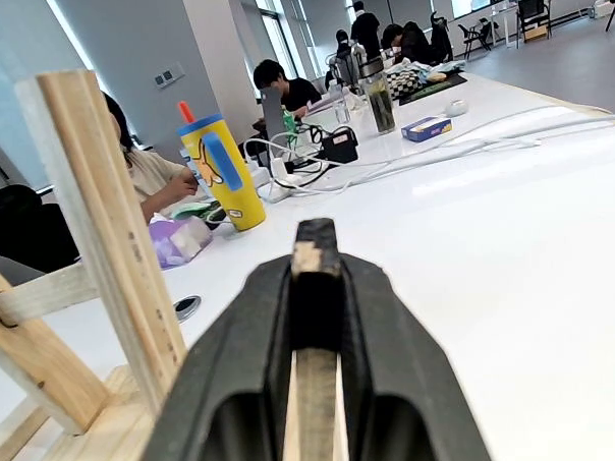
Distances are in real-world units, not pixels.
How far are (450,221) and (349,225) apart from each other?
0.14 metres

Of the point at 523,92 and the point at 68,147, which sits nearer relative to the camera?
the point at 68,147

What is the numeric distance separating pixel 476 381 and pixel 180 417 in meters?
0.20

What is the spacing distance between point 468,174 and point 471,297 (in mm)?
266

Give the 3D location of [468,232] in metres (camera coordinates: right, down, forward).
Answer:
(0.170, 0.003, 0.327)

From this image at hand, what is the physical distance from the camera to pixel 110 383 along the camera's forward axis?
0.28 metres

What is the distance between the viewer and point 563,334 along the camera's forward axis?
0.627ft

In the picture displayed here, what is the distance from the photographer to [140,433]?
0.21 meters

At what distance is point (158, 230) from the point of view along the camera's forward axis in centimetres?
57.8

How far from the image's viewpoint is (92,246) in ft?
0.54

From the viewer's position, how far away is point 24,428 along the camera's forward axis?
11.01 inches

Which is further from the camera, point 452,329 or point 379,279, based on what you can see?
point 452,329

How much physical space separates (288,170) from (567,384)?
28.79 inches

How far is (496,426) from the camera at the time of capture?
0.16 m

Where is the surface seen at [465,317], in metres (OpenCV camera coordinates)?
(0.120, 0.066, 0.231)

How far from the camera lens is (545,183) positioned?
13.99 inches

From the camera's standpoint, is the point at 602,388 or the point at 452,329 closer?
the point at 602,388
